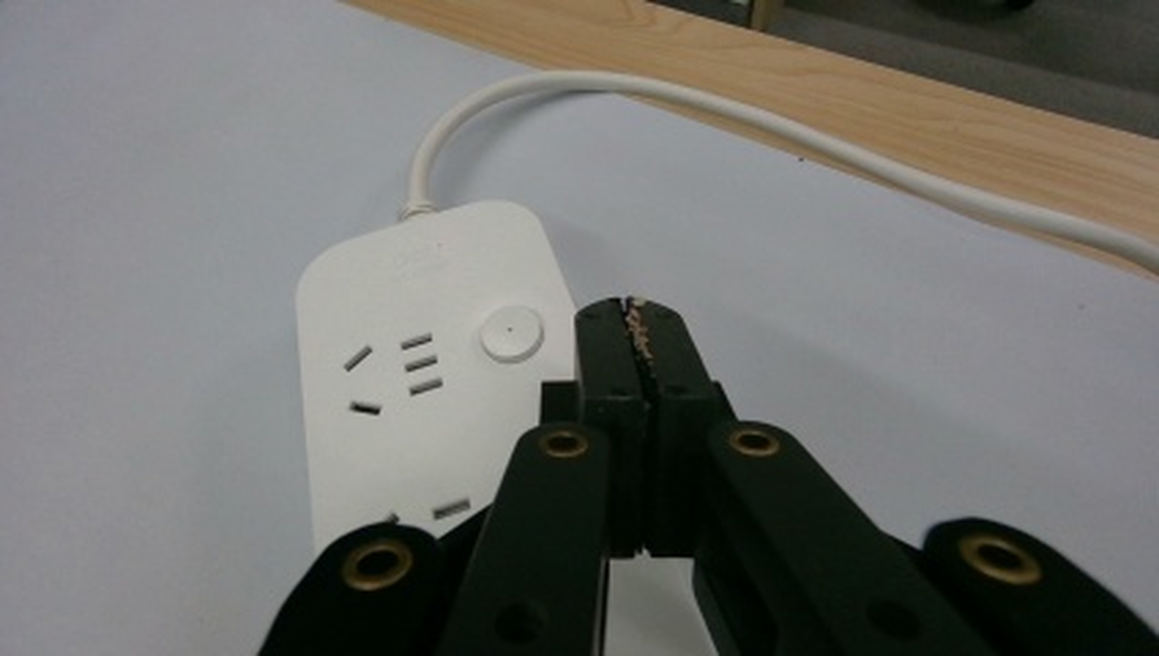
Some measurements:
Tell me the width of the round button in the real world. Answer in millimeters. No need to be exact.

Around 14 millimeters.

Tell me how far into the scene the round button sits, measured from the camera. Answer in millimeters. No need to be exact.

Around 139 millimeters.

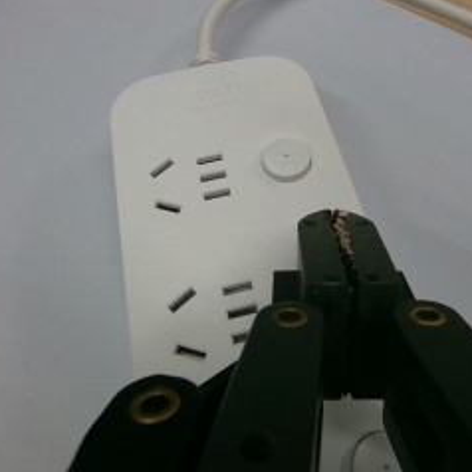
Tell me how far into the scene the round button located at column 286, row 157 sits, measured from the camera. Answer in millimeters. No need to be exact.

Around 127 millimeters.

